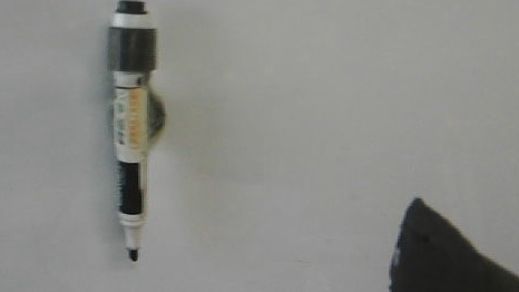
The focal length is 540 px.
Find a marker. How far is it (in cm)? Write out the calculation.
Location: (131, 32)
Endpoints: (131, 0), (131, 260)
Size in pixels = 260 - 0 = 260 px
Actual size ≈ 14.0 cm
Depth = focal length · actual size / size in pixels = 540 · 14.0 / 260 = 29.1 cm
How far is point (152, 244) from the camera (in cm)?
32.5
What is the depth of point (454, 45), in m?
0.282
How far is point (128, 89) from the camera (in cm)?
27.5
